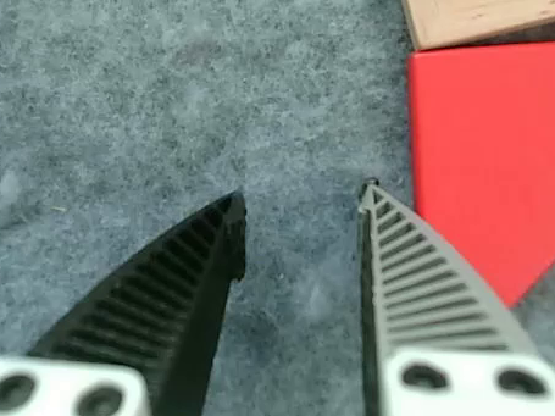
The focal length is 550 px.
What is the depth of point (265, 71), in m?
0.13
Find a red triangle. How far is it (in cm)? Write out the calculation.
Location: (531, 133)
Opposite edges: (531, 44), (541, 273)
Size in pixels = √((541 - 531)² + (273 - 44)²) = 229 px
Real size ≈ 4.5 cm
Distance = focal length × real size / size in pixels = 550 × 4.5 / 229 = 10.8 cm
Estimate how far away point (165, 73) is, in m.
0.13
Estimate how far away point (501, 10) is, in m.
0.11
